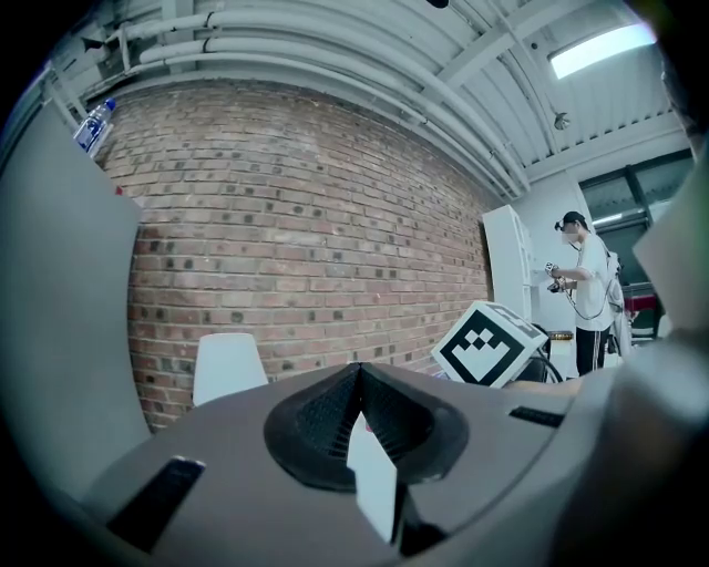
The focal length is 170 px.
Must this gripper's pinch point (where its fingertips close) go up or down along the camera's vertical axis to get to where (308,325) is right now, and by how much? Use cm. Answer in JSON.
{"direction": "down", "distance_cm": 11.3}

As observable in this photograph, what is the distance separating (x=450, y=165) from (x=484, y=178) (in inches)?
30.78

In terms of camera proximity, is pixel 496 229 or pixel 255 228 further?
pixel 496 229

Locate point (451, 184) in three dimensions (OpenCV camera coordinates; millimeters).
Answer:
(788, -789, 1165)

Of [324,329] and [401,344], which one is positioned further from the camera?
[401,344]

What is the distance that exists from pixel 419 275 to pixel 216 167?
1061mm

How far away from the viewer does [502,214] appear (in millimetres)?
1048

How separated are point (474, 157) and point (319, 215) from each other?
168.1 cm

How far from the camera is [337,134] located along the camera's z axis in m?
0.740

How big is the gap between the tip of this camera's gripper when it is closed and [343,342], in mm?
566

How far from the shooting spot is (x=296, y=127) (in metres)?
0.642

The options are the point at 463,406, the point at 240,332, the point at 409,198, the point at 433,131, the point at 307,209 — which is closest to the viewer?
the point at 463,406

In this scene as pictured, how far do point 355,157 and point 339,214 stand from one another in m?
0.373

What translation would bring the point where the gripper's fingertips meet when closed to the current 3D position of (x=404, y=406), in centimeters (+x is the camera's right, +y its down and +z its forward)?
(1.3, 0.3, -4.8)

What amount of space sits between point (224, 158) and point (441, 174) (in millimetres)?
1412

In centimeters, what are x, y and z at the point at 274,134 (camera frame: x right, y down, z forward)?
(-38.3, -68.3, 59.2)

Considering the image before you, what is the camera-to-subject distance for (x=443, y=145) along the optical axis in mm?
1194

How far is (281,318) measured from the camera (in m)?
0.551

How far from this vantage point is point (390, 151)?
0.896 metres

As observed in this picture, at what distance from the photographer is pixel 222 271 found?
18.86 inches

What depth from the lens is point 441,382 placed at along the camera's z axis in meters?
0.069

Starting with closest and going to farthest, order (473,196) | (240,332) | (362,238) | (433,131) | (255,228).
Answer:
(240,332) < (255,228) < (362,238) < (433,131) < (473,196)

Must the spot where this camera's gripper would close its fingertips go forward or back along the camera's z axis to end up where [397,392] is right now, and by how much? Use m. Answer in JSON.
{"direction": "back", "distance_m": 0.043}

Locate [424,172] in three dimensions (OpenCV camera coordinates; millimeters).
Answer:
(487, -762, 1017)

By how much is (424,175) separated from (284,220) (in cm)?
99.7

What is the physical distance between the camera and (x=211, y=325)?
443 millimetres

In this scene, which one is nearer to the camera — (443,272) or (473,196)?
(443,272)
